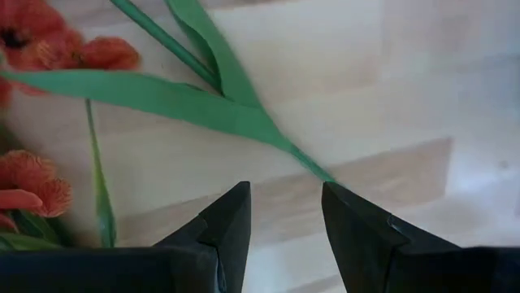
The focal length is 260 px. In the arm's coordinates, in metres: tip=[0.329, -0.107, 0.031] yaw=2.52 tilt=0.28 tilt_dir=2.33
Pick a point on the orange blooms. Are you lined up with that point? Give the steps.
Orange blooms: at (33, 183)
Going straight down, the gripper lands at: (261, 156)
Gap right in the picture ≈ -0.101 m
Gap up in the picture ≈ 0.007 m (as if seen from straight overhead; perspective puts the point's pixel below the landing spot)
Picture right, in the arm's axes = (cos(yaw), sin(yaw)) = (cos(2.52), sin(2.52)) = (-0.813, 0.582)
Picture up, in the arm's axes = (-sin(yaw), cos(yaw)) = (-0.582, -0.813)
Move = gap right × picture right + gap up × picture up = -0.101 × (-0.813, 0.582) + 0.007 × (-0.582, -0.813) = (0.078, -0.064) m
Target = tip + move = (0.329, -0.107) + (0.078, -0.064) = (0.407, -0.171) m
Distance to move = √(0.078² + (-0.064)²) = 0.101 m
Lined up (within 0.02 m)? 0.101 ≥ 0.02, so no
